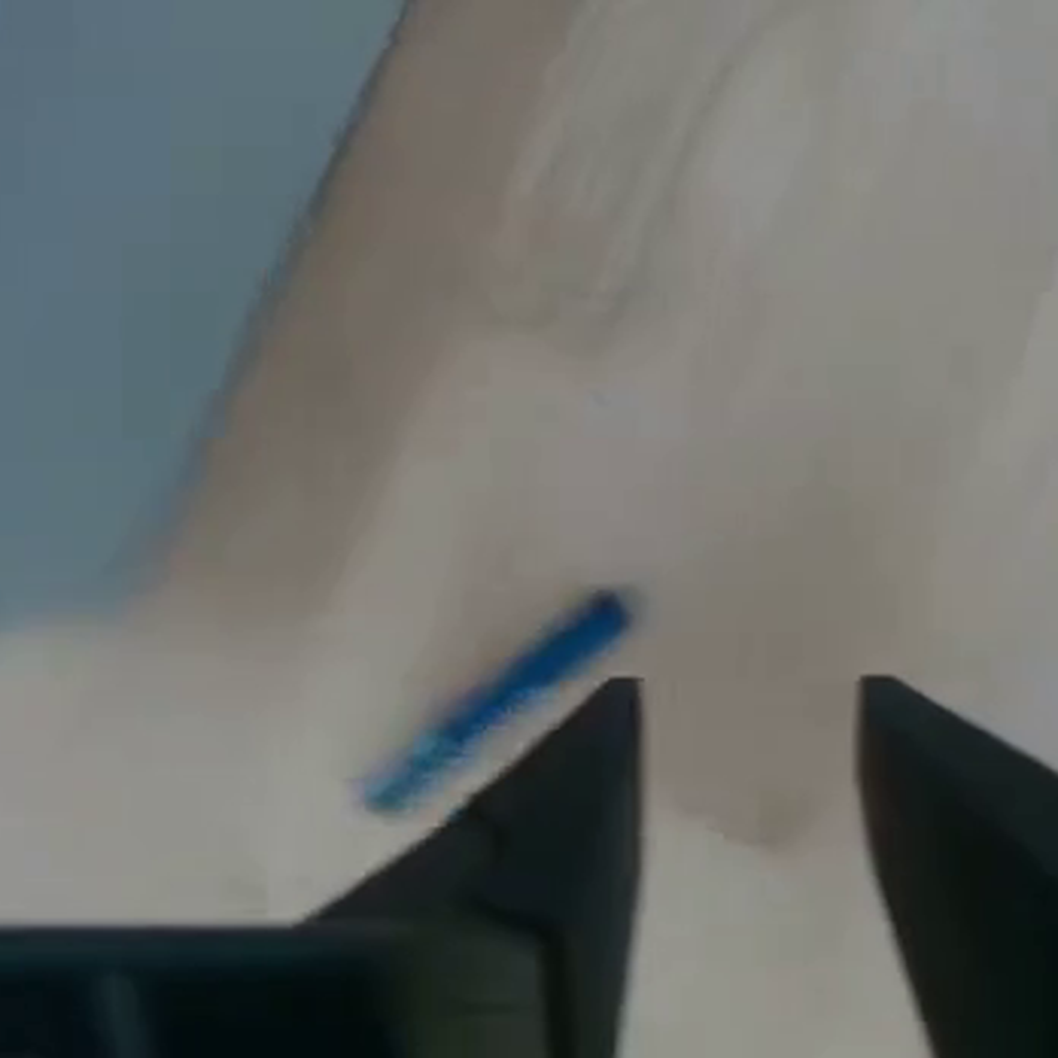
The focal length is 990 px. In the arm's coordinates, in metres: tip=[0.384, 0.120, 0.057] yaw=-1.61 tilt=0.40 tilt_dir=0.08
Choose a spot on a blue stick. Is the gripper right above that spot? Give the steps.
Blue stick: at (497, 700)
Spot straight below the gripper: (743, 686)
Offset right in the picture ~ -0.042 m
Offset up in the picture ~ -0.003 m
Picture right, in the arm's axes = (cos(yaw), sin(yaw)) = (cos(-1.61), sin(-1.61)) = (-0.039, -0.999)
Picture up, in the arm's axes = (-sin(yaw), cos(yaw)) = (0.999, -0.039)
Move = offset right * picture right + offset up * picture up = -0.042 * (-0.039, -0.999) + (-0.003) * (0.999, -0.039) = (-0.001, 0.042) m
Target = tip + move = (0.384, 0.120) + (-0.001, 0.042) = (0.383, 0.162) m
Distance to move = sqrt((-0.001)**2 + 0.042**2) = 0.042 m
Lined up (within 0.02 m)? 0.042 >= 0.02, so no
